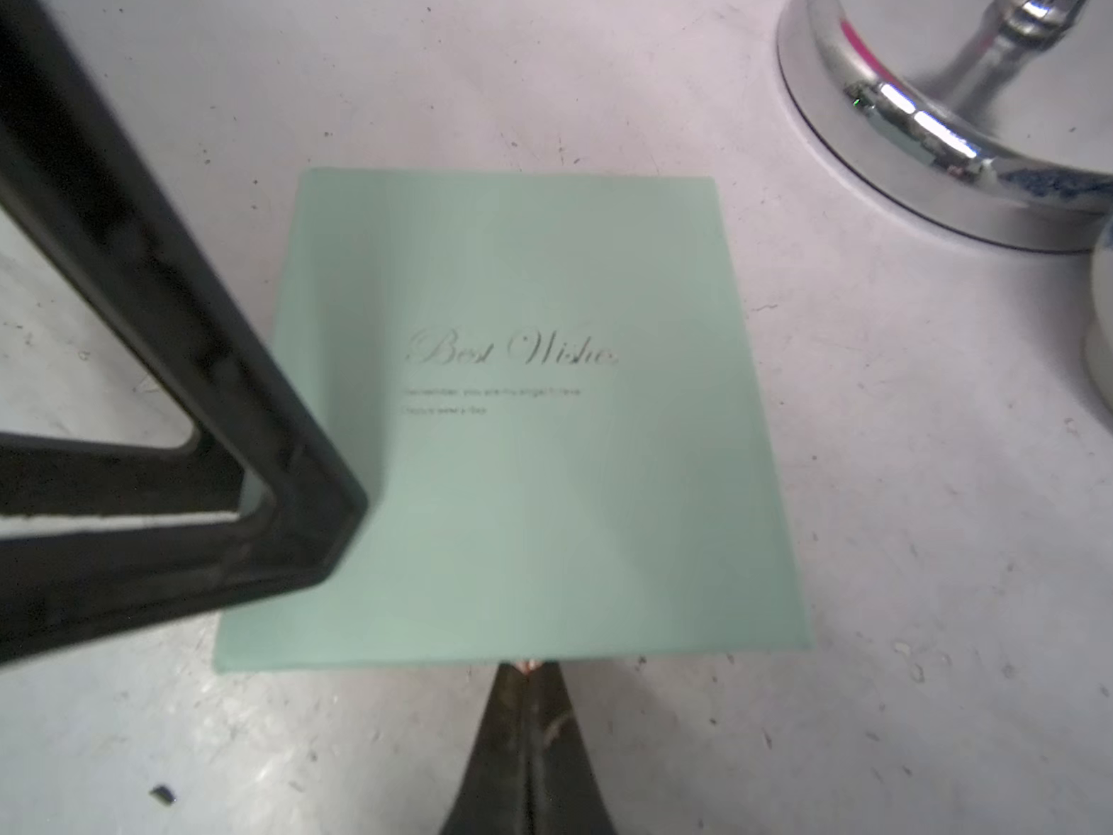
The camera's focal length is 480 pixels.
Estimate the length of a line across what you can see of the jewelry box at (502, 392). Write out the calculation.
Actual size ≈ 10.0 cm
Edges: (494, 172), (512, 661)
Apparent size = √((512 − 494)² + (661 − 172)²) = 489 px
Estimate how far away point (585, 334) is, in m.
0.101
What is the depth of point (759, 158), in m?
0.172
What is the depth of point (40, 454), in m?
0.071
